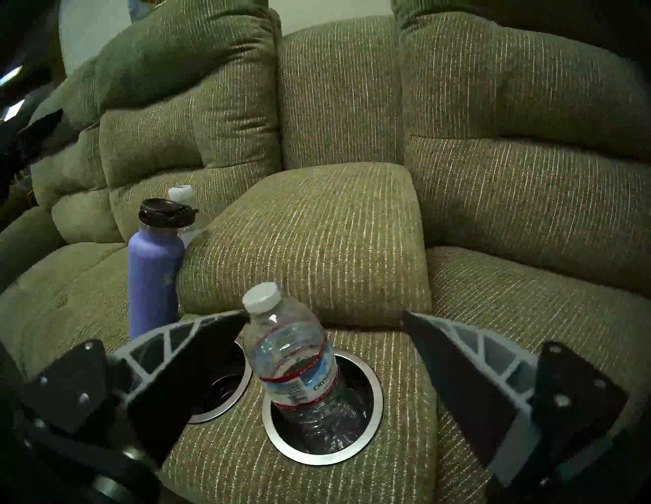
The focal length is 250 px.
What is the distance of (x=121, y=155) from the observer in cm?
60.9

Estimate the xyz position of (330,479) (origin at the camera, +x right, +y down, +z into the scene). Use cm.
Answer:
(0.6, 17.3, 15.7)

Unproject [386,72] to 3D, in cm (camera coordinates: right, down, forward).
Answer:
(14.0, -38.1, 49.9)

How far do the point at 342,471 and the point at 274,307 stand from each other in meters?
0.135

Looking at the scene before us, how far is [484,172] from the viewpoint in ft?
1.299

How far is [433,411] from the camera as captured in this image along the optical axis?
0.629ft

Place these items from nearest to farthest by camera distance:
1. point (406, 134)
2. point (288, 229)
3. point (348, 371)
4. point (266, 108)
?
point (348, 371) → point (288, 229) → point (406, 134) → point (266, 108)

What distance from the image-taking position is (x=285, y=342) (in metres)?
0.168

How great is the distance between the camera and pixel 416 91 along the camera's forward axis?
424 millimetres

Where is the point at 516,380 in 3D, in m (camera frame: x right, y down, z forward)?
(0.055, 0.038, 0.060)

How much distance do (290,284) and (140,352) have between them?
192 mm

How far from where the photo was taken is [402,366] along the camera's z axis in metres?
0.224

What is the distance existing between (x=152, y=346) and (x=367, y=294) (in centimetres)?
19.5

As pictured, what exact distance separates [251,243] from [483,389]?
0.875 feet

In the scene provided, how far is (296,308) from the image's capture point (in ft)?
0.605

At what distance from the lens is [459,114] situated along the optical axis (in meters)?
0.385

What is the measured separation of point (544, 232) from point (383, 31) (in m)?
0.525

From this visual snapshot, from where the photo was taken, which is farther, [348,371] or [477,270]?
[477,270]

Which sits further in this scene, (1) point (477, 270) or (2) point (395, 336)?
(1) point (477, 270)

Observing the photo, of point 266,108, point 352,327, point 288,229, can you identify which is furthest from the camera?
point 266,108

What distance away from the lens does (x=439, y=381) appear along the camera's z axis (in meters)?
0.083

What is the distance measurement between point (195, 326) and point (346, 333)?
0.206 metres
